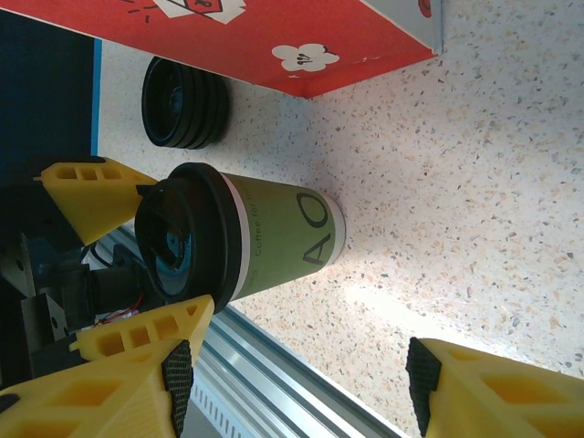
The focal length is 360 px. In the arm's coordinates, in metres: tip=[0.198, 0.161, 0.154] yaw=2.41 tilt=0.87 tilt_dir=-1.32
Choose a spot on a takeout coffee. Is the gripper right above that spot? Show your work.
Takeout coffee: at (275, 233)
Spot straight below the gripper: (483, 279)
Error right in the picture ≈ -0.084 m
Error up in the picture ≈ 0.027 m
Picture right, in the arm's axes = (cos(yaw), sin(yaw)) = (cos(2.41), sin(2.41)) = (-0.744, 0.668)
Picture up, in the arm's axes = (-sin(yaw), cos(yaw)) = (-0.668, -0.744)
Move = error right × picture right + error up × picture up = -0.084 × (-0.744, 0.668) + 0.027 × (-0.668, -0.744) = (0.044, -0.076) m
New position = tip + move = (0.198, 0.161) + (0.044, -0.076) = (0.242, 0.085) m
Length of the move = √(0.044² + (-0.076)²) = 0.088 m
Lined up (within 0.02 m)? 0.088 ≥ 0.02, so no
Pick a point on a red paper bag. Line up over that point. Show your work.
Red paper bag: at (275, 36)
Spot straight below the gripper: (483, 279)
Error right in the picture ≈ -0.072 m
Error up in the picture ≈ 0.129 m
Picture right, in the arm's axes = (cos(yaw), sin(yaw)) = (cos(2.41), sin(2.41)) = (-0.744, 0.668)
Picture up, in the arm's axes = (-sin(yaw), cos(yaw)) = (-0.668, -0.744)
Move = error right × picture right + error up × picture up = -0.072 × (-0.744, 0.668) + 0.129 × (-0.668, -0.744) = (-0.033, -0.144) m
New position = tip + move = (0.198, 0.161) + (-0.033, -0.144) = (0.165, 0.017) m
Length of the move = √((-0.033)² + (-0.144)²) = 0.148 m
Already lined up (within 0.02 m)? 0.148 ≥ 0.02, so no
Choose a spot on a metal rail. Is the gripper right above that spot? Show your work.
Metal rail: at (275, 365)
Spot straight below the gripper: (483, 279)
Error right in the picture ≈ -0.177 m
Error up in the picture ≈ -0.100 m
Picture right, in the arm's axes = (cos(yaw), sin(yaw)) = (cos(2.41), sin(2.41)) = (-0.744, 0.668)
Picture up, in the arm's axes = (-sin(yaw), cos(yaw)) = (-0.668, -0.744)
Move = error right × picture right + error up × picture up = -0.177 × (-0.744, 0.668) + (-0.100) × (-0.668, -0.744) = (0.198, -0.044) m
New position = tip + move = (0.198, 0.161) + (0.198, -0.044) = (0.396, 0.117) m
Length of the move = √(0.198² + (-0.044)²) = 0.203 m
Lined up (within 0.02 m)? 0.203 ≥ 0.02, so no
